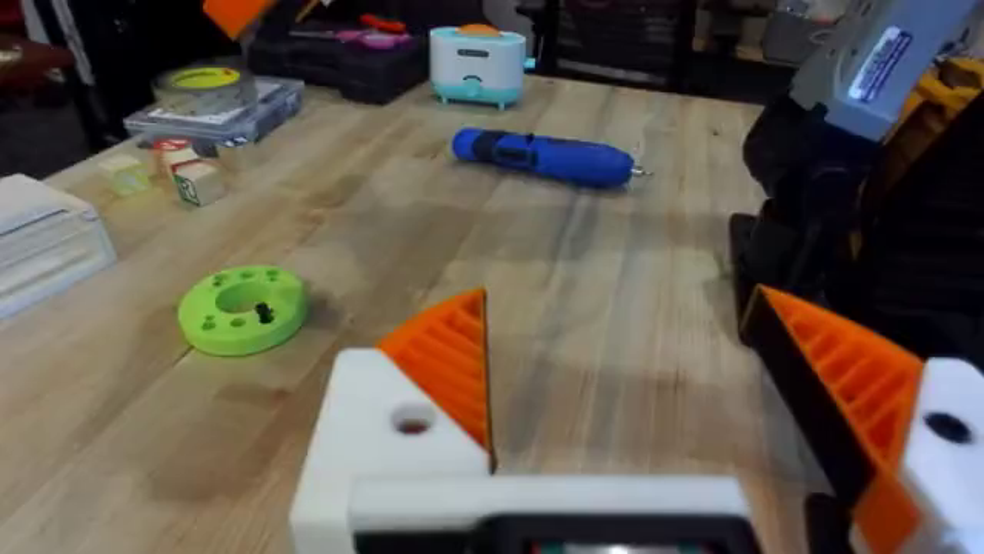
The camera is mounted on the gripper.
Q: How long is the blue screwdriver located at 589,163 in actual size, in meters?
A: I make the blue screwdriver located at 589,163 about 0.227 m.
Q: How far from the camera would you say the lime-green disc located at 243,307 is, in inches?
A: That's 17.0 in.
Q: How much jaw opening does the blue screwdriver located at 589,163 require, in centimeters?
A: Roughly 4.2 cm.
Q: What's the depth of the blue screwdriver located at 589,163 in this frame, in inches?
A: The blue screwdriver located at 589,163 sits about 23.4 in away.
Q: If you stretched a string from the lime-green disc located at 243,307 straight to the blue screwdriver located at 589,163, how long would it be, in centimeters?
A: About 36.7 cm, straight-line.
